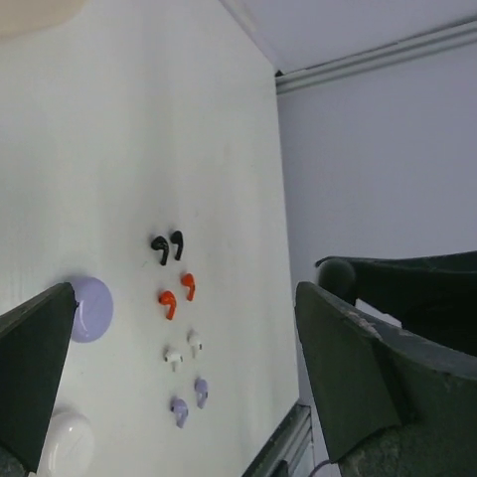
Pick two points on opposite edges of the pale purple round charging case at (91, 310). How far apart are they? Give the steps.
Real span: about 4.7 cm
Endpoints: (90, 277), (93, 340)
Span in pixels = sqrt((93 - 90)^2 + (340 - 277)^2) = 63 px
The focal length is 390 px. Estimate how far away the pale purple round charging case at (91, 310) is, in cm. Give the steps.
Depth = focal length * real span / span in pixels = 390 * 4.7 / 63 = 29.1 cm
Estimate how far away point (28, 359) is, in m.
0.104
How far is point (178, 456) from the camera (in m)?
0.404
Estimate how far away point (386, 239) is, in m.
0.778
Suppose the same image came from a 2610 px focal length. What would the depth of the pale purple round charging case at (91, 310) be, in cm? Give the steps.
Depth = focal length * real span / span in pixels = 2610 * 4.7 / 63 = 194.7 cm
